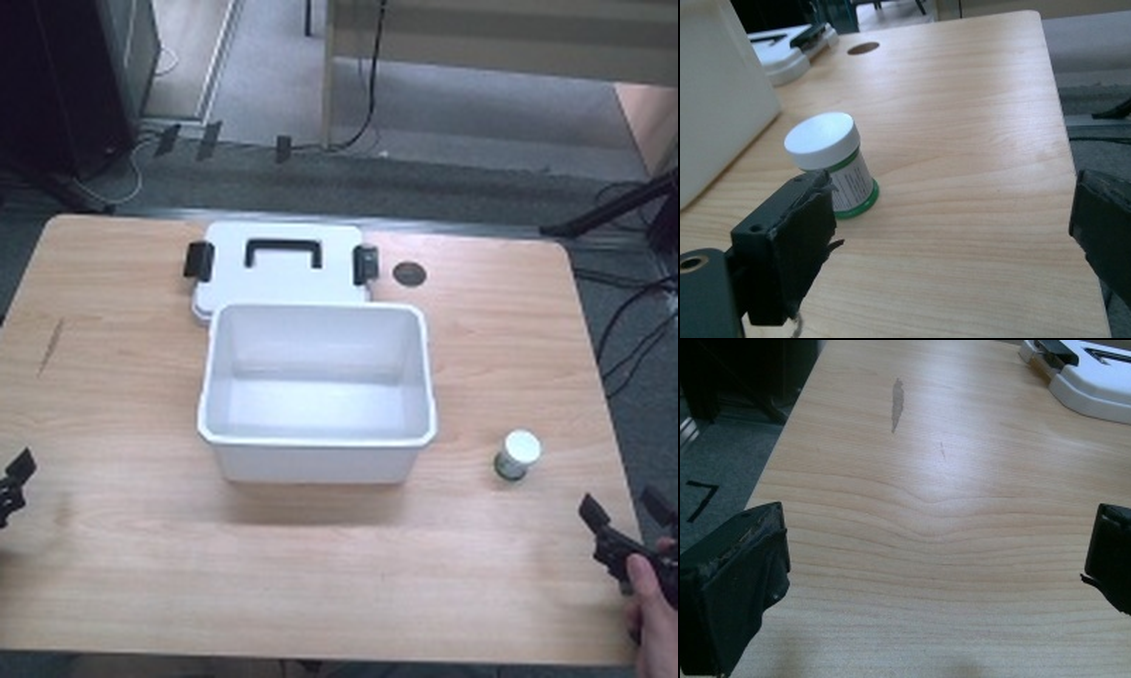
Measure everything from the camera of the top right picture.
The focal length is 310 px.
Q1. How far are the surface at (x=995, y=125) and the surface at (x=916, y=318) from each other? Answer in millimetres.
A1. 156 millimetres

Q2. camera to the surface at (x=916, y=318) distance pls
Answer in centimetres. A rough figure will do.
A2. 14 centimetres

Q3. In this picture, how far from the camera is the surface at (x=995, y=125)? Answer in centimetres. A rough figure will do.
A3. 24 centimetres

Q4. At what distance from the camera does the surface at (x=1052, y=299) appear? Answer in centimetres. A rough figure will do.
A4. 13 centimetres

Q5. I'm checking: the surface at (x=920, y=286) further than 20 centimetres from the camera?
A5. No

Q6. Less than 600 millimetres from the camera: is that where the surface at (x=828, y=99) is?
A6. Yes

